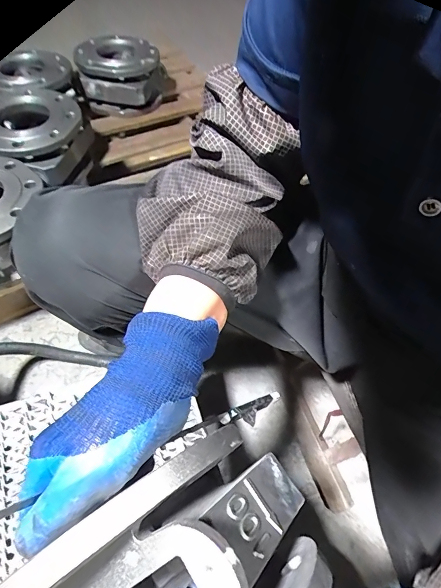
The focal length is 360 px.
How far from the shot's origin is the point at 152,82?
0.909 meters

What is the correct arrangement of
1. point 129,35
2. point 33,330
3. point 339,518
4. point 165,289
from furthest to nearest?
point 129,35
point 33,330
point 339,518
point 165,289

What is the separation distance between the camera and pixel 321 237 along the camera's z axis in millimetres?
367

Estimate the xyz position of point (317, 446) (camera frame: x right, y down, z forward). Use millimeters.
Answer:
(163, 256, 605)

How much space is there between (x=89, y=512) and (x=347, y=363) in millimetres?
279

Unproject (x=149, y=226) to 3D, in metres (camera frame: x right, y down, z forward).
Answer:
(-0.055, -0.053, 0.279)

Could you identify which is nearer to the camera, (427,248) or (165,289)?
(427,248)

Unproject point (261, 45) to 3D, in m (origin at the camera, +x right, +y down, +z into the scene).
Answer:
(0.026, -0.157, 0.228)

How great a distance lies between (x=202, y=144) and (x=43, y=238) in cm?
14.4

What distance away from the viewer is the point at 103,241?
0.967 feet

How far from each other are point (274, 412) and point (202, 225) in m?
0.503

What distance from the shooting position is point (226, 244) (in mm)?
243

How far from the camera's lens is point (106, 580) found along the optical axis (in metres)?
0.207

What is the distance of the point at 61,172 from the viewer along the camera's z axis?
688 mm

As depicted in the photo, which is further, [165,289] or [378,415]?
[378,415]

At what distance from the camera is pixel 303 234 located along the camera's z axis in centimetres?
35.9

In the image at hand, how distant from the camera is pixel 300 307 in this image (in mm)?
362

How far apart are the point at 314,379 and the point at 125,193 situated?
0.514m

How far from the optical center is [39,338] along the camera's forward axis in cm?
70.6

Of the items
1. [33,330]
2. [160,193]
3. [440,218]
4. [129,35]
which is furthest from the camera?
[129,35]

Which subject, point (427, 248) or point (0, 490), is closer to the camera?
point (427, 248)

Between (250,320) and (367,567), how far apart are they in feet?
1.471

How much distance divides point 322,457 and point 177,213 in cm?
50.1
